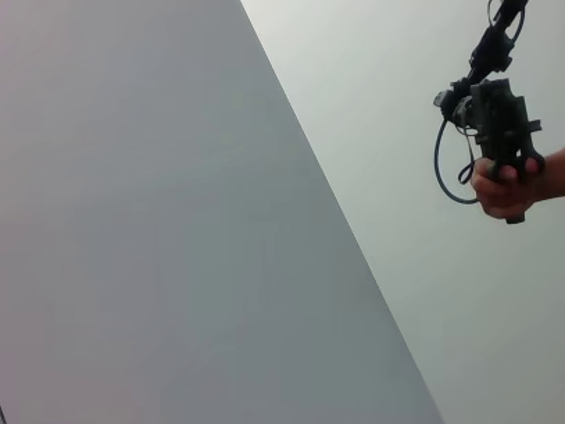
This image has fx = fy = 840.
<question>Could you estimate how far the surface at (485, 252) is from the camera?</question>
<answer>2.39 m.</answer>
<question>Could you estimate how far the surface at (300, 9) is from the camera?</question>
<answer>2.71 m.</answer>
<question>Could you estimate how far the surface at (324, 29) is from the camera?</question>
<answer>2.67 m.</answer>
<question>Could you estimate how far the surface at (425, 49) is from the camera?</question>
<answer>2.51 m.</answer>
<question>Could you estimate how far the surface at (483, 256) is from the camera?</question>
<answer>2.39 m.</answer>
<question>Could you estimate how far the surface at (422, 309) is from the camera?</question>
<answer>2.47 m.</answer>
